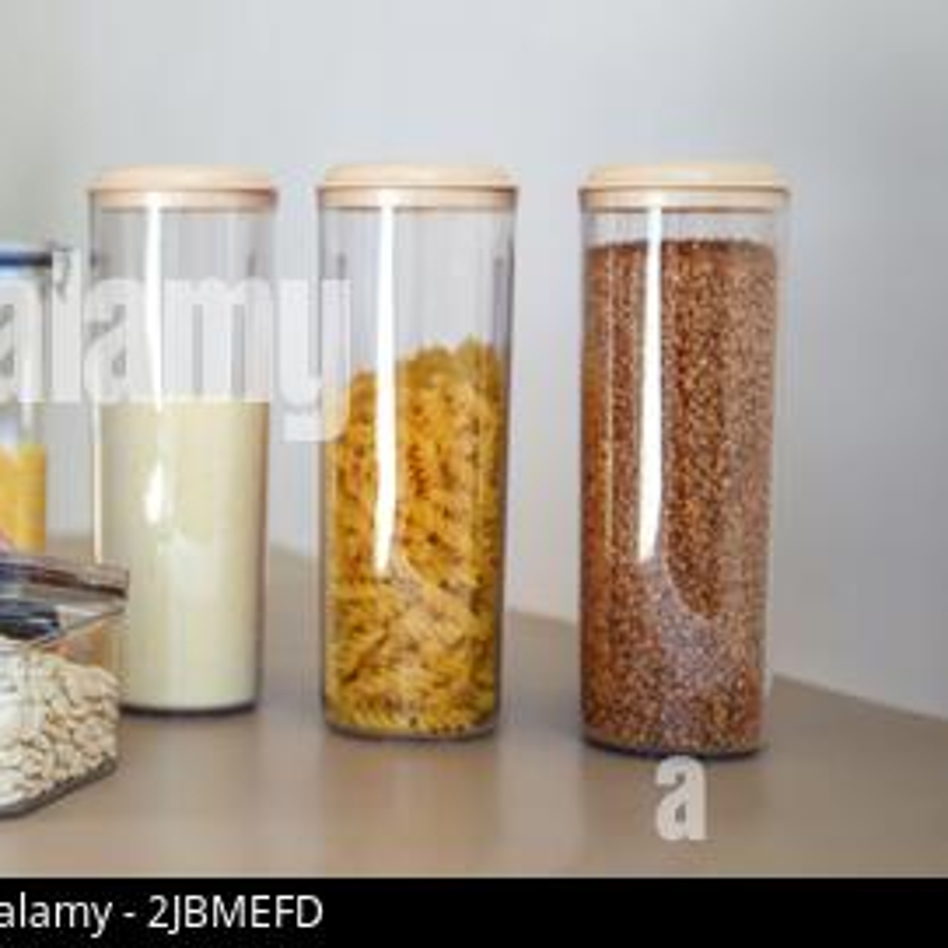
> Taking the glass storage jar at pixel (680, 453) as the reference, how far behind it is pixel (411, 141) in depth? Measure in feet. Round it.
roughly 2 ft
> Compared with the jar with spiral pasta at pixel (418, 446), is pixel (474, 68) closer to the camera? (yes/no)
no
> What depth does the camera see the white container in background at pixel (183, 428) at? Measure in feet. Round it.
roughly 6 ft
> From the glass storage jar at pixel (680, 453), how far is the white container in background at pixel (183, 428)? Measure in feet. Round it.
roughly 1 ft
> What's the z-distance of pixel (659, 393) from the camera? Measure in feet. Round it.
roughly 5 ft
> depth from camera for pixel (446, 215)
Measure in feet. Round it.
roughly 5 ft
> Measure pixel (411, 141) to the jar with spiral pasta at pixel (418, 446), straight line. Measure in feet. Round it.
roughly 2 ft
